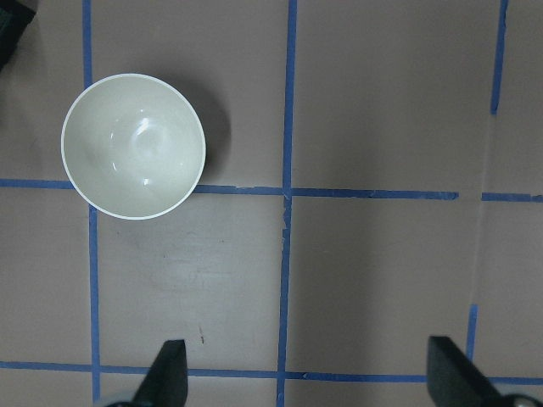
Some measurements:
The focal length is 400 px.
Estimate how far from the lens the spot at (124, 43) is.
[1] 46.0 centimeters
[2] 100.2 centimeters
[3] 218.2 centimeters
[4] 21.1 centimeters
1
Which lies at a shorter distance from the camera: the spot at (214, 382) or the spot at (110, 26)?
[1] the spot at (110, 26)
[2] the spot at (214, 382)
1
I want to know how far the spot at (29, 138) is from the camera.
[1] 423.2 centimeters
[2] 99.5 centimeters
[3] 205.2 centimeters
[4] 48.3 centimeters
4
